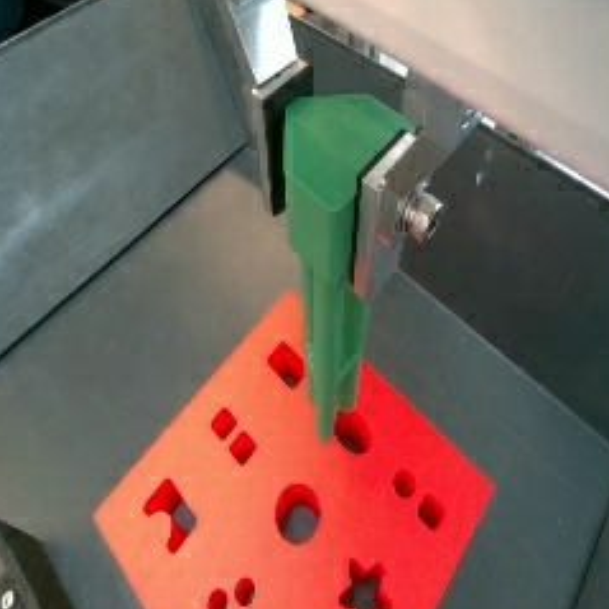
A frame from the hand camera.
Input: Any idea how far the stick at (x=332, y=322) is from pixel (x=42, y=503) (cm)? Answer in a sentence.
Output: My estimate is 36.3 centimetres.
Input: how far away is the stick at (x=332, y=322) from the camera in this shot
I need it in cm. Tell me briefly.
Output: Approximately 15.3 centimetres.
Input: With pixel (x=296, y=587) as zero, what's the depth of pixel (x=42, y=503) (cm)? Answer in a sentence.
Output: The gap is 8.2 centimetres.
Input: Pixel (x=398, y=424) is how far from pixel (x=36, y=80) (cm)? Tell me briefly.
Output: Approximately 47.4 centimetres.
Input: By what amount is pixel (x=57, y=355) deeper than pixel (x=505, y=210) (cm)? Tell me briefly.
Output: 10.6 centimetres, approximately.
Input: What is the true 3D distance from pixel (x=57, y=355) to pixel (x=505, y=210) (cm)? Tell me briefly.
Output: Straight line: 47.0 centimetres.
